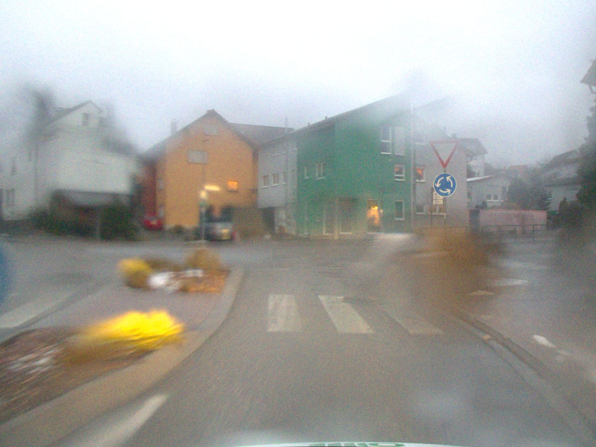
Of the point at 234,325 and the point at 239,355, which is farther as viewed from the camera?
the point at 234,325

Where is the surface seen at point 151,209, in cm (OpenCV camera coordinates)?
(-1480, -133, 6162)

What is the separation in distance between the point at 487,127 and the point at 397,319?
7.56m

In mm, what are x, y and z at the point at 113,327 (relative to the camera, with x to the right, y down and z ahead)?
(-2083, 1118, 6906)

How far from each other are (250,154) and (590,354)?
5522cm

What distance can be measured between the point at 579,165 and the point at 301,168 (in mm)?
30652

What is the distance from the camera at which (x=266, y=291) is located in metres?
12.4

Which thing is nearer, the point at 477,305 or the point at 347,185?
the point at 477,305

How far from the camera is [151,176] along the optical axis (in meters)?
61.7

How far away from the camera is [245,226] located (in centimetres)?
4624

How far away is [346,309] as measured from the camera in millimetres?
10504

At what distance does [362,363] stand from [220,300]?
17.0ft

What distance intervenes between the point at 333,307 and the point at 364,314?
91 centimetres

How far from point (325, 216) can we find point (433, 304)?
114ft

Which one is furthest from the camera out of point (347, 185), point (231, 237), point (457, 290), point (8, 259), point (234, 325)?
point (347, 185)

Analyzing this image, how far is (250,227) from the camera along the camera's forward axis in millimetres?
46439

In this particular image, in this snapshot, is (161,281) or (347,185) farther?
(347,185)

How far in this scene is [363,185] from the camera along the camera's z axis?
4421 centimetres

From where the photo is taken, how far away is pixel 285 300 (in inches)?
447

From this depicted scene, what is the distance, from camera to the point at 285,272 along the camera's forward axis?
17231mm

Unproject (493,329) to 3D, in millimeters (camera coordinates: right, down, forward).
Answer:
(2773, 1438, 8427)

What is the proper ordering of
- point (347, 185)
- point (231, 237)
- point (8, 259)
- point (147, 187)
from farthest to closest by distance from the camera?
point (147, 187) → point (347, 185) → point (231, 237) → point (8, 259)

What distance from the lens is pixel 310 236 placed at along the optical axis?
44.7 m
